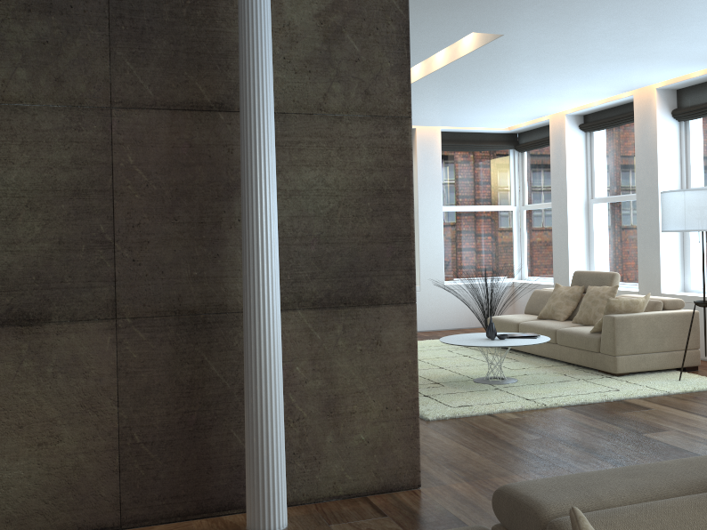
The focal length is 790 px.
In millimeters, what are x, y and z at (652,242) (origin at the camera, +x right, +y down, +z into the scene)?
(3428, -260, 8949)

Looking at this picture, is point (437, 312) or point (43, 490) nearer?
point (43, 490)

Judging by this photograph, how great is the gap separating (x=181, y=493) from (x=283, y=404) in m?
0.64

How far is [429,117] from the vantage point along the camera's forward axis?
1056 cm

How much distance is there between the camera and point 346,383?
4.15 meters

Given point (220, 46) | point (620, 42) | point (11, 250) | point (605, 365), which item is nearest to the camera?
point (11, 250)

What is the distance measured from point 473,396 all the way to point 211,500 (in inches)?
126

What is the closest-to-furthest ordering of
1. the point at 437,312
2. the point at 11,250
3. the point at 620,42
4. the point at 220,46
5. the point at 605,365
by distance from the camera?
the point at 11,250 < the point at 220,46 < the point at 620,42 < the point at 605,365 < the point at 437,312

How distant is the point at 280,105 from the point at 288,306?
1.03m

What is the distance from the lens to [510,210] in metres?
12.4

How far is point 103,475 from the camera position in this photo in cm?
379

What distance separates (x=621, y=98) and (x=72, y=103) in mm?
7374

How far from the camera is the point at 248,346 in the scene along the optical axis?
3713mm

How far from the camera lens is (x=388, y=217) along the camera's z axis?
420 cm

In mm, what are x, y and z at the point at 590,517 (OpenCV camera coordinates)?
(549, 585, 1829)

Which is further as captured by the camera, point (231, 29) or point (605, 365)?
point (605, 365)

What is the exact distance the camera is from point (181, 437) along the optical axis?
389 cm

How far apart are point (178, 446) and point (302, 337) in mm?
798

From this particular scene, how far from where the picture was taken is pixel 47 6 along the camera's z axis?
12.0ft

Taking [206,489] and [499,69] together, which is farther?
[499,69]

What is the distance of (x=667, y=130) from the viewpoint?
884cm

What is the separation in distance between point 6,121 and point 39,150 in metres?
0.19

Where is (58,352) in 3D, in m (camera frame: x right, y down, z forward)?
(-1.36, 0.40, 3.72)
